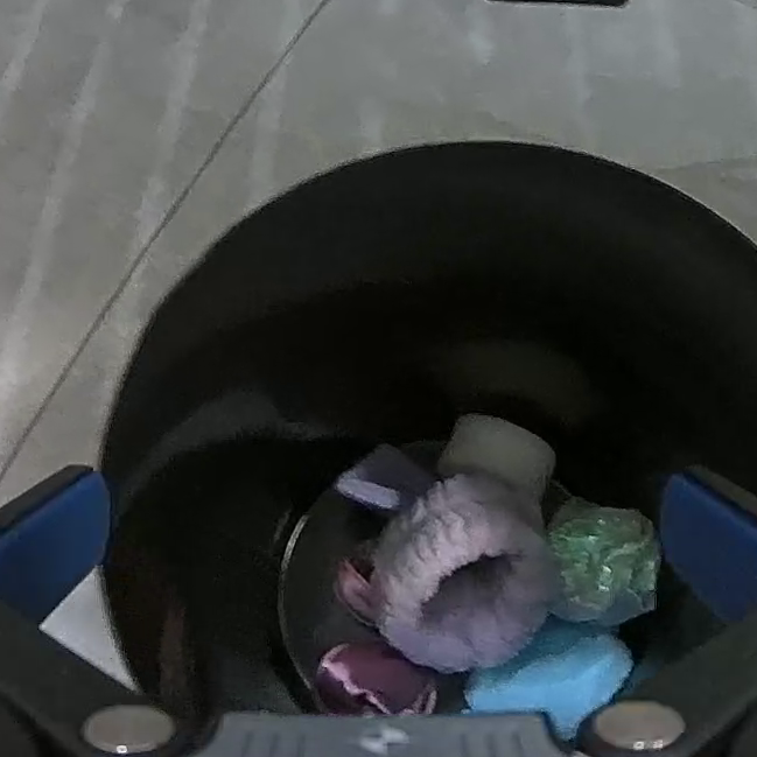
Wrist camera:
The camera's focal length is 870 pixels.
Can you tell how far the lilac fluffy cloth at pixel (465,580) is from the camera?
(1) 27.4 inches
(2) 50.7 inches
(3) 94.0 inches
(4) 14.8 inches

4

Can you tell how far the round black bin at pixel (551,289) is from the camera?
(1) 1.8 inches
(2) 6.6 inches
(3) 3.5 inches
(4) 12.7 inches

4

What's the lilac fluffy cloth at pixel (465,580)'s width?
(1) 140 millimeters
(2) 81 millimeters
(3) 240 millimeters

2

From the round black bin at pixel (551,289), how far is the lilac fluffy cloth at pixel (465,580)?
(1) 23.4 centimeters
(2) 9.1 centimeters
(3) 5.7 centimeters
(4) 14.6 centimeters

4

